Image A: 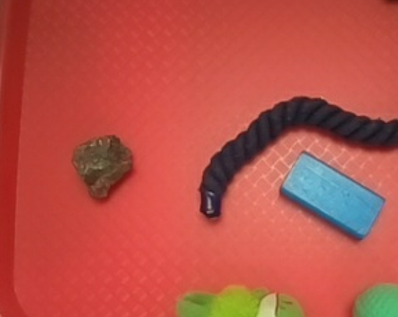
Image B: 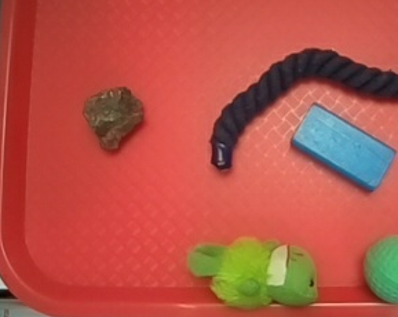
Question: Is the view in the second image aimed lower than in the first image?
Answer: Yes

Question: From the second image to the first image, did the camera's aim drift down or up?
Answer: Up

